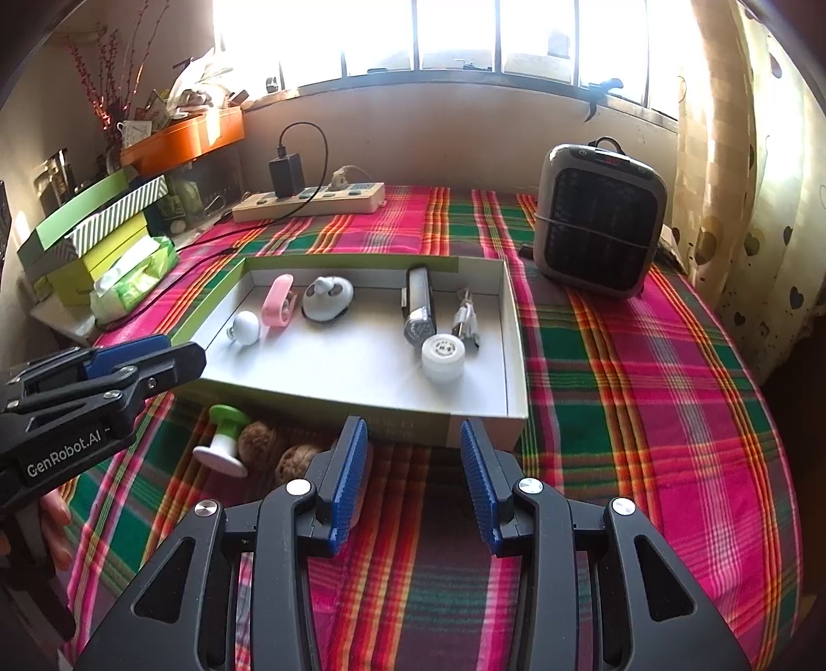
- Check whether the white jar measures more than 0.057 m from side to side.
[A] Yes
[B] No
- B
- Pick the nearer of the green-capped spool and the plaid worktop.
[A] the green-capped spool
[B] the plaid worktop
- A
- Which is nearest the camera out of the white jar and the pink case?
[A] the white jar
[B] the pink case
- A
